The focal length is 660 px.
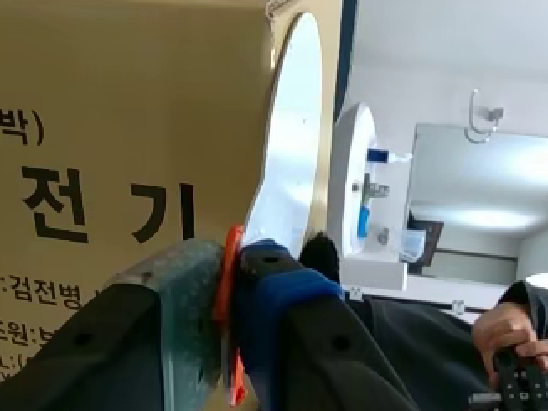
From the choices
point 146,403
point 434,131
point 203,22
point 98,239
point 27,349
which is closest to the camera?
point 146,403

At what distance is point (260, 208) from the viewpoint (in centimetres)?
13.9

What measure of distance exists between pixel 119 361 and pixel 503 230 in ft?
10.09

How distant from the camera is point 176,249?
0.343 feet

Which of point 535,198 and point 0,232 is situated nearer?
point 0,232

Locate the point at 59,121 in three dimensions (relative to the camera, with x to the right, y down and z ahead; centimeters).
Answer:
(-4.8, -1.9, 15.0)

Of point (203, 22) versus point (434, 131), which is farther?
point (434, 131)

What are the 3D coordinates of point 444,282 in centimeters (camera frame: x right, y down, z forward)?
(68.0, 30.9, 258.2)

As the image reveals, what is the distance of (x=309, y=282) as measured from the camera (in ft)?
0.30

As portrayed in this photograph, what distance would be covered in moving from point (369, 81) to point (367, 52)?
13.9cm

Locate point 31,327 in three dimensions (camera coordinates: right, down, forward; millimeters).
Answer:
(-66, 34, 179)

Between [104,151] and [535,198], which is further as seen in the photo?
[535,198]

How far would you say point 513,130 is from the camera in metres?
2.56

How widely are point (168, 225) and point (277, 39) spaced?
1.95 inches

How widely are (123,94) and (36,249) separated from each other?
5.0 centimetres

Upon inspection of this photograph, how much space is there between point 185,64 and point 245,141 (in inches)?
0.79

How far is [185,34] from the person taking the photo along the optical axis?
13.6cm

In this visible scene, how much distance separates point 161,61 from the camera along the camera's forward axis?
139mm

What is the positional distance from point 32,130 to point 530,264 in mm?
2968

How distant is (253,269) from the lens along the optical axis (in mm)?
100

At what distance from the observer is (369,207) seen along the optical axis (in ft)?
8.57

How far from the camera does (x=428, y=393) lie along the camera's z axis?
3.158ft

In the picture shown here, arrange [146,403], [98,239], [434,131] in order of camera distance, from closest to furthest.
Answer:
[146,403] < [98,239] < [434,131]
